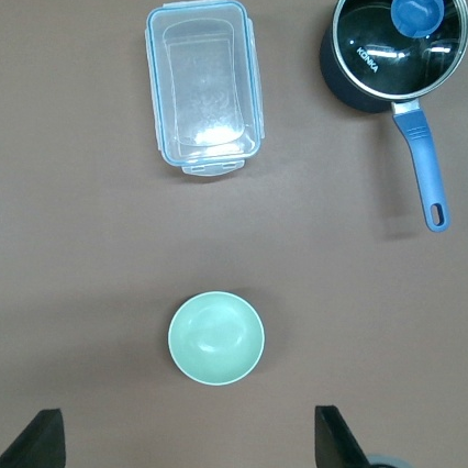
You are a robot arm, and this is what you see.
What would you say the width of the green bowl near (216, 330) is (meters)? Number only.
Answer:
0.137
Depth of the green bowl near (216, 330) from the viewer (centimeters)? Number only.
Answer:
64.0
